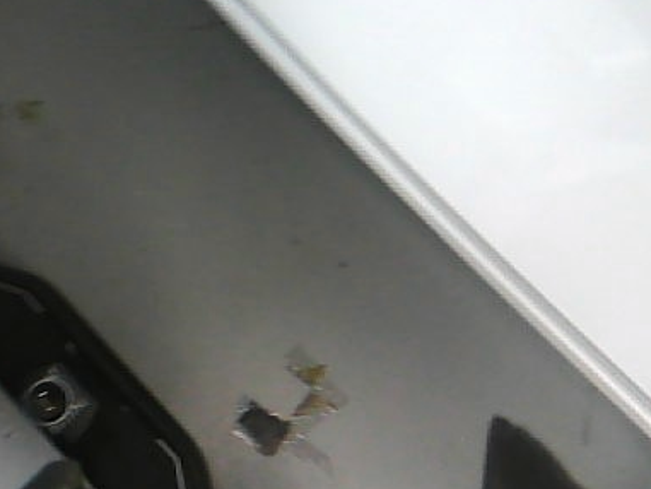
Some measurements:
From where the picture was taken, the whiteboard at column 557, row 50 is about 34.4 centimetres away.
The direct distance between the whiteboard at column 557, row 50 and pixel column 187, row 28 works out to 85.2 centimetres.
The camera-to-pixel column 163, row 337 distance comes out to 104.6 centimetres.
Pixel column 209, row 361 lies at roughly 104.2 centimetres from the camera.
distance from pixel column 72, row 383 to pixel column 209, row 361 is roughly 20.3 centimetres
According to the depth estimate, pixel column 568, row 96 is 35.2 centimetres from the camera.
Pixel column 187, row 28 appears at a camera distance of 112.3 centimetres.
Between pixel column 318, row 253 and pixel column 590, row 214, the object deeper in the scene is pixel column 318, row 253.
